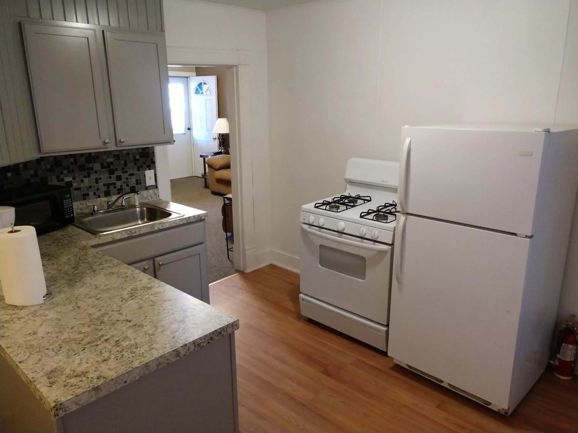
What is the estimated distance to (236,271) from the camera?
166 inches

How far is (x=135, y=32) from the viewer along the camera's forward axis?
2.65 m

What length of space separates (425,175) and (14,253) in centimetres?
193

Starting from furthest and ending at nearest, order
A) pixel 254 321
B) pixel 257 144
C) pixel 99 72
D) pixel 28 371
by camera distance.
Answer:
pixel 257 144 → pixel 254 321 → pixel 99 72 → pixel 28 371

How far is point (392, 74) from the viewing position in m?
3.07

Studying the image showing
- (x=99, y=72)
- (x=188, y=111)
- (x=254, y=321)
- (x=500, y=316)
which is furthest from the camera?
(x=188, y=111)

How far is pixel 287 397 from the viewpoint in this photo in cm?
244

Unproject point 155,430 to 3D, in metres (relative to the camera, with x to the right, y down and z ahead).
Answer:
(-0.44, 0.70, 1.34)

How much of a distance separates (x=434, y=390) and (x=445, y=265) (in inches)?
31.6

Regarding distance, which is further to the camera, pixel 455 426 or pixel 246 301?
pixel 246 301

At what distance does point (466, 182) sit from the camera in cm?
212

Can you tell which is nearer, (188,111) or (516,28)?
(516,28)

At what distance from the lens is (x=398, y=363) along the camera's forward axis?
266 centimetres

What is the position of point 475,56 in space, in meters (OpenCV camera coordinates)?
(1.19, -1.03, 2.65)

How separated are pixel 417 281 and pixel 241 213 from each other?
207cm

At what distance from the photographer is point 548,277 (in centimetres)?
228

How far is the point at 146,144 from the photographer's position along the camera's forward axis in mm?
2826

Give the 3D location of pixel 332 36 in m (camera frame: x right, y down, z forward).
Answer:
(0.36, -1.47, 3.38)

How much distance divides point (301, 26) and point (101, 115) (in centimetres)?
192

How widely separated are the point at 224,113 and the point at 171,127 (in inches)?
223

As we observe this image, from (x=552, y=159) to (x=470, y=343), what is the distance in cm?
104

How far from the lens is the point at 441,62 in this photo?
281cm
